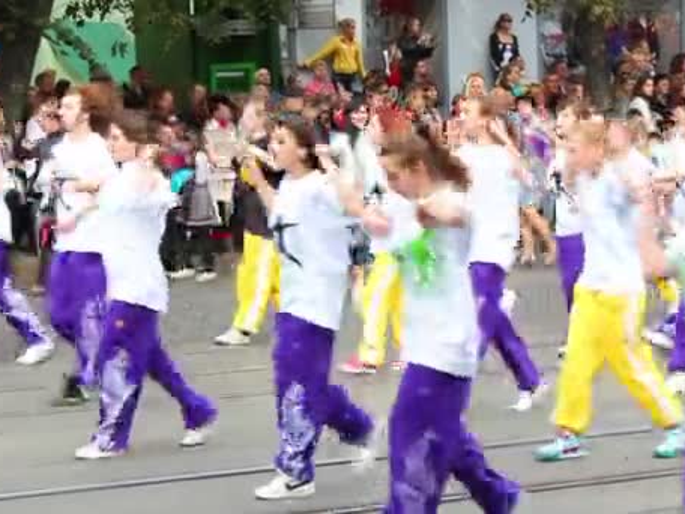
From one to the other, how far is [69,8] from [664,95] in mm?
7192

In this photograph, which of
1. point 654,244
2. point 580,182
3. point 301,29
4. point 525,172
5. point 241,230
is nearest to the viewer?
point 654,244

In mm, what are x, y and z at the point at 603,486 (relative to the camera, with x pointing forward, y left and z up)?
(8810, -1213, -1066)

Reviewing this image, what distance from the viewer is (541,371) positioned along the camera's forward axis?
12.2 meters

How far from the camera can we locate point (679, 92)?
71.6ft

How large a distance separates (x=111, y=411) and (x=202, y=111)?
986cm

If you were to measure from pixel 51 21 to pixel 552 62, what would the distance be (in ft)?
27.0

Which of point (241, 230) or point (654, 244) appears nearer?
point (654, 244)

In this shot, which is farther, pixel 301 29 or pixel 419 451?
pixel 301 29

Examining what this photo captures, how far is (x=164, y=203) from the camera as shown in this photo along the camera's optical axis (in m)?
9.72

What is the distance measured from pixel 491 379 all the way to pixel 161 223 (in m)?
2.99

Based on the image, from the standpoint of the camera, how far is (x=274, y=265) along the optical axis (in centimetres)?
1370

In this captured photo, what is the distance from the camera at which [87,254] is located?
1108 centimetres

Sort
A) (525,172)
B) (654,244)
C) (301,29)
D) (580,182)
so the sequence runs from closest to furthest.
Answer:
(654,244) → (580,182) → (525,172) → (301,29)

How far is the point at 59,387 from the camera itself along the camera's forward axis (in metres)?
12.0

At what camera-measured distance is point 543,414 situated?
10.7 meters

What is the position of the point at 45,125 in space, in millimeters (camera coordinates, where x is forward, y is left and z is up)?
(16095, 2505, 1110)

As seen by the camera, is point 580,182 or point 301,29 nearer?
point 580,182

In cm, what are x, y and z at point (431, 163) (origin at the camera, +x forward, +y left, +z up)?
(736, -35, 36)

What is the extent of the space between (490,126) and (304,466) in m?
3.33

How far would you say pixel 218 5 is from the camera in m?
19.1

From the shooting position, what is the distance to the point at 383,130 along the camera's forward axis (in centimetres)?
1290

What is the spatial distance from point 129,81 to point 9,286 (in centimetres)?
819
